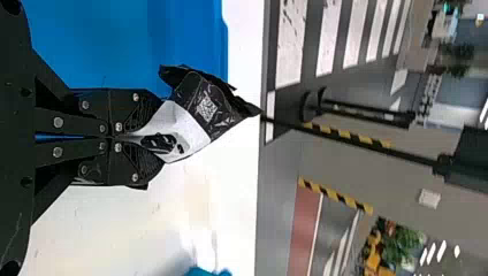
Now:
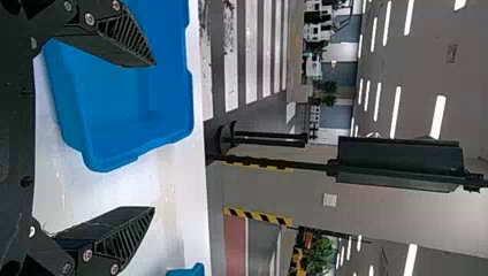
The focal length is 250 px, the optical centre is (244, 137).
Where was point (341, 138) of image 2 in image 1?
[466, 128]
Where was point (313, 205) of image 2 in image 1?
[405, 200]
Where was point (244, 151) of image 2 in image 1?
[331, 122]
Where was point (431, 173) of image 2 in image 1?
out of view
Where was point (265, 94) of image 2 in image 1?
[369, 58]
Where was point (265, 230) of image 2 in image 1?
[341, 208]
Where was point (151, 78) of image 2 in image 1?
[175, 34]
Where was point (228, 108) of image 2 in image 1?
[319, 72]
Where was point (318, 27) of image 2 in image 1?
out of view
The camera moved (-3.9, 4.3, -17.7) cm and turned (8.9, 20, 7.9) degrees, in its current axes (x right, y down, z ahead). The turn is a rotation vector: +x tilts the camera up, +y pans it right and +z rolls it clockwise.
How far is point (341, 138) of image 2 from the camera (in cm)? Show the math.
In image 1: (466, 128)
Lens distortion: small
Corrected for the turn = (466, 128) rotated by (-8.9, -20, -7.9) degrees = (343, 146)
Parallax in y = 146 - 138 = 8 px, too small to triangulate
Depth: about 172.7 cm
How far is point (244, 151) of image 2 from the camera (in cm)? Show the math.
In image 1: (331, 122)
Lens distortion: small
Corrected for the turn = (331, 122) rotated by (-8.9, -20, -7.9) degrees = (240, 156)
Parallax in y = 156 - 151 = 5 px, too small to triangulate
Depth: about 286.6 cm
